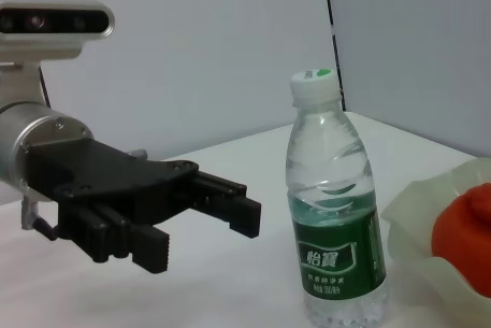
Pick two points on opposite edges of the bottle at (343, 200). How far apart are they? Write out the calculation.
True span ≈ 5.9 cm
Endpoints: (289, 209), (375, 196)
Span in pixels = √((375 − 289)² + (209 − 196)²) = 87 px
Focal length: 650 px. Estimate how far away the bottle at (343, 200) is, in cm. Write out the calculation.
Depth = focal length × true span ÷ span in pixels = 650 × 5.9 ÷ 87 = 44.1 cm
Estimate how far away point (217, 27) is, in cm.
90.1
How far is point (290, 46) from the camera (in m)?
0.948
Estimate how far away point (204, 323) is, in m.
0.485
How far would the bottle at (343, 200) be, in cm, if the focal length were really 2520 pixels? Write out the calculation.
Depth = focal length × true span ÷ span in pixels = 2520 × 5.9 ÷ 87 = 170.9 cm
